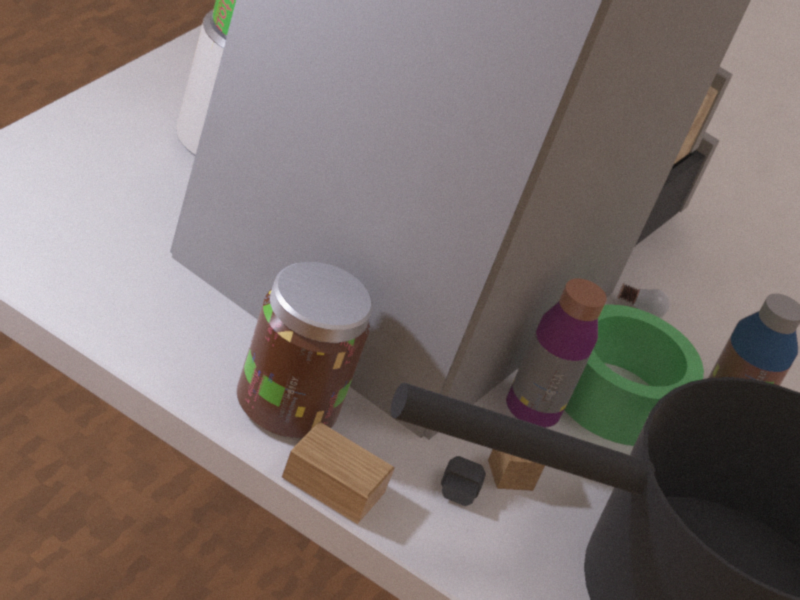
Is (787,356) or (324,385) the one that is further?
(787,356)

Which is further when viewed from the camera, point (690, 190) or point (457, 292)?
point (690, 190)

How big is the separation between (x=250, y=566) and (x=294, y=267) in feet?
3.076

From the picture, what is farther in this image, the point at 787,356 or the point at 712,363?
the point at 712,363

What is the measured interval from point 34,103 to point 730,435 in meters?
1.637

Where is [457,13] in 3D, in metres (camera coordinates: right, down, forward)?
(0.035, -0.173, 1.050)

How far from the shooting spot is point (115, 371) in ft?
3.830

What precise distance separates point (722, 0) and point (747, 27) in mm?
700

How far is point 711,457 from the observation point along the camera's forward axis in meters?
1.208

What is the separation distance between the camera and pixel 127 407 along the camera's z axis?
117.4 centimetres

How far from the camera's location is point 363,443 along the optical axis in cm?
118.3

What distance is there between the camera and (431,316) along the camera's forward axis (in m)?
1.155

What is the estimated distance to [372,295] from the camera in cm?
117.8

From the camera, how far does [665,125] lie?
4.078 feet

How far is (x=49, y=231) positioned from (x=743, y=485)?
529 millimetres

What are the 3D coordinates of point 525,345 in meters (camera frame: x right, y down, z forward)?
(0.092, 0.033, 1.274)

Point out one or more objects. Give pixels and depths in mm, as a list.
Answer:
- block (338, 472): 1114 mm
- bottle (557, 355): 1208 mm

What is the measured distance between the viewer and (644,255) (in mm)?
1461
